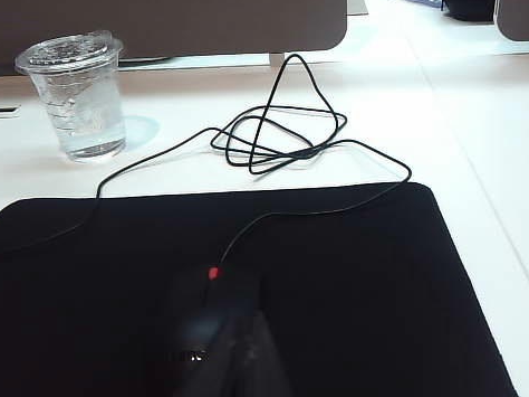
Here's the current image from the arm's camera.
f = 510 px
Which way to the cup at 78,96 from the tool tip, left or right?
left
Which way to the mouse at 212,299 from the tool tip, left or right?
left
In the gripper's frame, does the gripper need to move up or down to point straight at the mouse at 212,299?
down
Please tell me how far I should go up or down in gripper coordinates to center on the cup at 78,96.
0.13 m down
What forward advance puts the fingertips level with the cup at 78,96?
about 0.35 m
